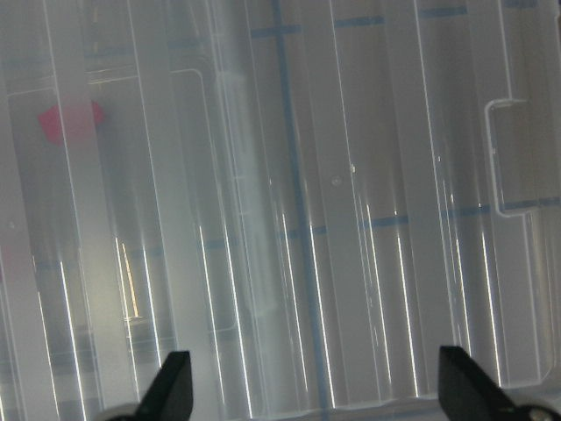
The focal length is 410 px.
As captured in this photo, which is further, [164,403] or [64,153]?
[64,153]

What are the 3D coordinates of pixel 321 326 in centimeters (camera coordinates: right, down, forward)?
(4.7, 13.9, 49.0)

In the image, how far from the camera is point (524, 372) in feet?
1.649

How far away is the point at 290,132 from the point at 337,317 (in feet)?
0.750

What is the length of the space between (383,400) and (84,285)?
38.3 centimetres

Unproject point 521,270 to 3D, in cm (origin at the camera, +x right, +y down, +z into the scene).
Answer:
(29.3, 7.3, 49.7)

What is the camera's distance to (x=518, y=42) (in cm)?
48.5

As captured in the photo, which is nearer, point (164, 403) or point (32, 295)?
point (164, 403)

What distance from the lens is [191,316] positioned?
482 millimetres

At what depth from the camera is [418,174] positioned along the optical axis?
1.598 ft

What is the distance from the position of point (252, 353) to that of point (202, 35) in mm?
376

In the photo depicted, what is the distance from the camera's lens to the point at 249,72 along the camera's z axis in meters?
0.474

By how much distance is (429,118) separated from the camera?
0.485 meters

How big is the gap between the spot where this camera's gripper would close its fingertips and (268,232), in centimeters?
32.5

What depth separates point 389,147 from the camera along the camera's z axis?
0.484m

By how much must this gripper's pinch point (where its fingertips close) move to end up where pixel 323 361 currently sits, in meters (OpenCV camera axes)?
(0.038, 0.125, 0.332)

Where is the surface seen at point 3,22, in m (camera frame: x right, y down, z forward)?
(-0.317, -0.213, 0.457)

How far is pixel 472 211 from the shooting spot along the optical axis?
492 millimetres

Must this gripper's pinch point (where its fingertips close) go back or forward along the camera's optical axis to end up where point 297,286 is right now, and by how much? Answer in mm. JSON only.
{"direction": "forward", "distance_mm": 326}

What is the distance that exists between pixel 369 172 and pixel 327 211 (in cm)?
6.9

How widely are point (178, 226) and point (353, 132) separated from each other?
234 mm

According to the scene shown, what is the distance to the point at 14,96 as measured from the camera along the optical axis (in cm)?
46.1

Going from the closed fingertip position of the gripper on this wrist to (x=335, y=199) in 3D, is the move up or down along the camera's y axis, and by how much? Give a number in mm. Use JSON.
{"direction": "up", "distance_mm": 71}

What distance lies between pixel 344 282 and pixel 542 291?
246mm
